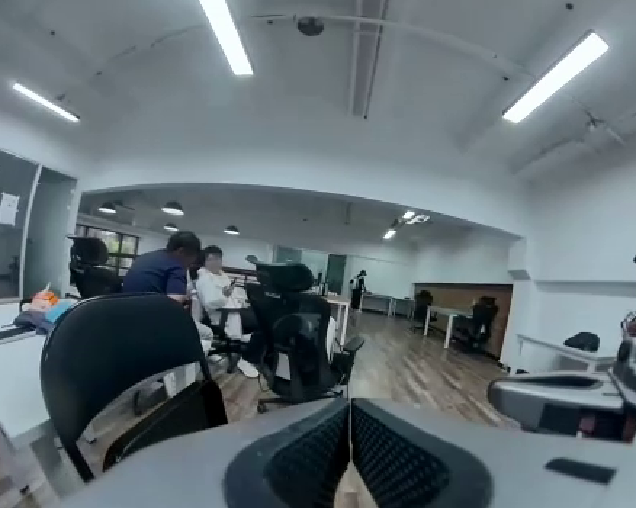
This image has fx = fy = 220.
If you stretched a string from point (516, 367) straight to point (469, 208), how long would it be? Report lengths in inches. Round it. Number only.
89
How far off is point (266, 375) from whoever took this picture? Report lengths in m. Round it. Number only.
1.22
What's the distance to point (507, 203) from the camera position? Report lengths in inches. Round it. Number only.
106
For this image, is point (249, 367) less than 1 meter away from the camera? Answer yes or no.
no
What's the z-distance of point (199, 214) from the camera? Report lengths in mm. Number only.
5784
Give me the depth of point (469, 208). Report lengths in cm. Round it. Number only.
276
